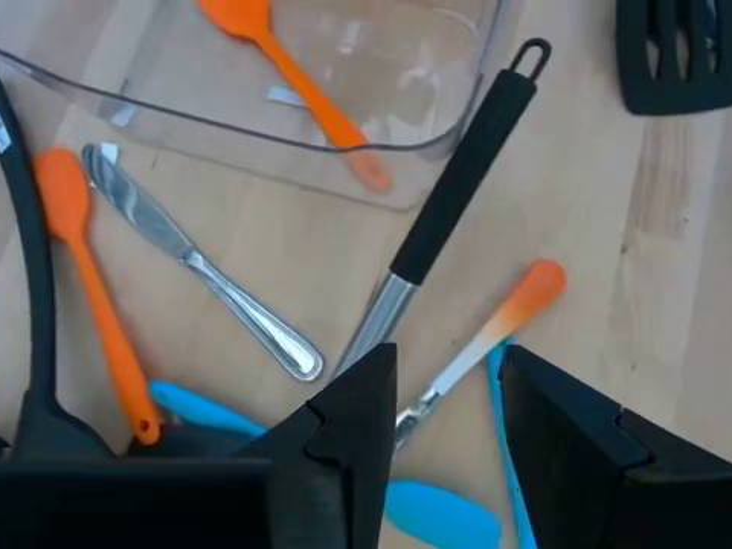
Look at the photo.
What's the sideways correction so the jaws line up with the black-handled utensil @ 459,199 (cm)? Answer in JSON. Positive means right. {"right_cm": 1.7}
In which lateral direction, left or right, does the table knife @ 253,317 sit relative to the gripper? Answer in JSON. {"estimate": "left"}
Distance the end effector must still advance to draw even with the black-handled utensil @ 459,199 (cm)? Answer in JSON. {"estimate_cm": 13.5}
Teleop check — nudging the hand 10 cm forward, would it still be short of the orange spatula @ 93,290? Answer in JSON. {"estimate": true}
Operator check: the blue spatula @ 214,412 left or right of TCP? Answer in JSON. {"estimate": "left"}
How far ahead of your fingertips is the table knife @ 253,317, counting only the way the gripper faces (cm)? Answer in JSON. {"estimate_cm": 17.4}
